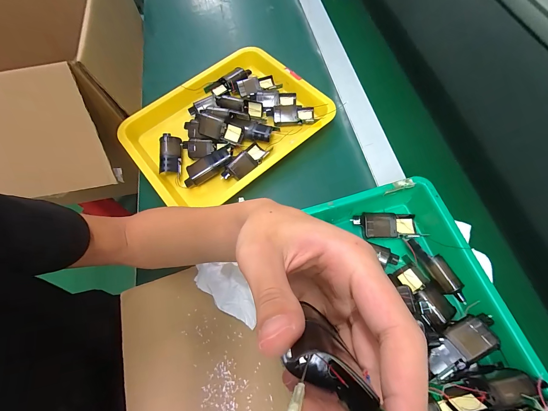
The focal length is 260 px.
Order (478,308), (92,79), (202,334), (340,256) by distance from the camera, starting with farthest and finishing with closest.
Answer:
(92,79) > (202,334) > (478,308) > (340,256)

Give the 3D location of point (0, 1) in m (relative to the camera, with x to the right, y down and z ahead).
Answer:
(-0.645, -0.482, 0.609)

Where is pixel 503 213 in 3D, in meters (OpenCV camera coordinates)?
(0.851, 0.030, 0.955)

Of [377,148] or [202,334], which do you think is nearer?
[202,334]

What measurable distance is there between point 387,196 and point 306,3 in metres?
0.532

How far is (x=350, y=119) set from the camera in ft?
1.594

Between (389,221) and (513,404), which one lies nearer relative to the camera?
(513,404)

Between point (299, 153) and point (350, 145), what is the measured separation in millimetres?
90

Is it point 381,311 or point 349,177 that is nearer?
point 381,311

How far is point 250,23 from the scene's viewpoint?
648 mm

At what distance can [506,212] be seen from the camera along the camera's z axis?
95.0 centimetres

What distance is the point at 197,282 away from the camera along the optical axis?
36.1cm

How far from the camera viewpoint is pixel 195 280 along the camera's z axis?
1.204 feet

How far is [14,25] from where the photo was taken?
64.0cm

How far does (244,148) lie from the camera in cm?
45.4

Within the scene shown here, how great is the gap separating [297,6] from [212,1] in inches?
9.69

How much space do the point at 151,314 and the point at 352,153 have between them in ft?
1.304

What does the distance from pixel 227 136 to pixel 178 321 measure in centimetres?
30.1

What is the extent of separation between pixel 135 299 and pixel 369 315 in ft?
1.189

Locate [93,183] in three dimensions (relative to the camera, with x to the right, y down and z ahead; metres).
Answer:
(-0.314, -0.038, 0.449)

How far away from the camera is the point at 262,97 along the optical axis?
0.496 m

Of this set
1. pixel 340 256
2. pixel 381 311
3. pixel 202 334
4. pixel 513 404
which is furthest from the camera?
pixel 202 334

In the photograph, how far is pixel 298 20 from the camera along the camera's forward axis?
622mm
